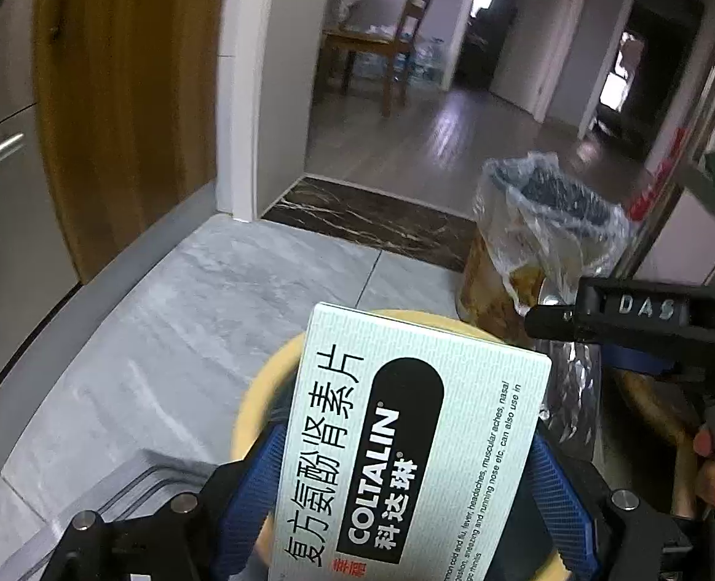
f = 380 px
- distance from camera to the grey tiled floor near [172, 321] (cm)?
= 63.3
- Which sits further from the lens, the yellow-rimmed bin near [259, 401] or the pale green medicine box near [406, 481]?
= yellow-rimmed bin
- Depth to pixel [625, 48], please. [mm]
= 2461
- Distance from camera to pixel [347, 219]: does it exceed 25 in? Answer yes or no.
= Yes.
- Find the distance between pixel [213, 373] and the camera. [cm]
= 56.6
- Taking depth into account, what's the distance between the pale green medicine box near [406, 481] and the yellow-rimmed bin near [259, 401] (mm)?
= 162
